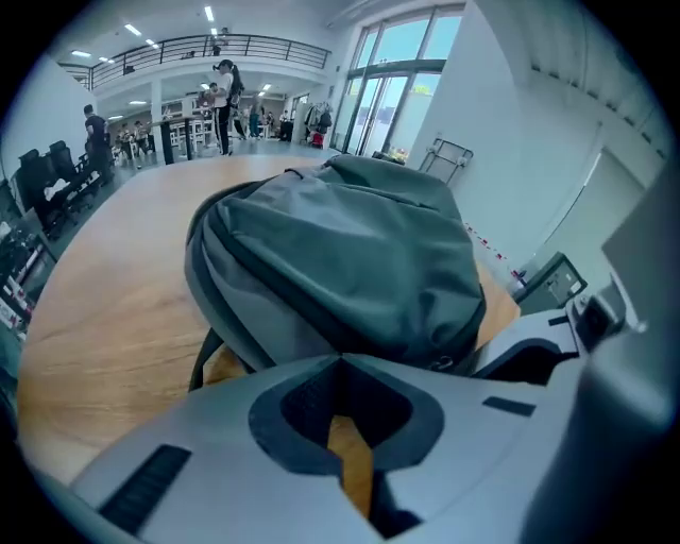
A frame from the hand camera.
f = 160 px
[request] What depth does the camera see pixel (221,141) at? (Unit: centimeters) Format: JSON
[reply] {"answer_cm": 168}
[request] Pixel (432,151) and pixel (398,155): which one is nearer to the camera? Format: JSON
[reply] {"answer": "pixel (432,151)"}
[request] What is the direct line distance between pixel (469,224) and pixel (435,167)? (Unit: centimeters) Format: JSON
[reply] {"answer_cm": 101}
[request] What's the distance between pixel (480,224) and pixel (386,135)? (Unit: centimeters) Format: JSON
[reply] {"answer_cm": 285}
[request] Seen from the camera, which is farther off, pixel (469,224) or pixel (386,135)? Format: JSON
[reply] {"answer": "pixel (386,135)"}
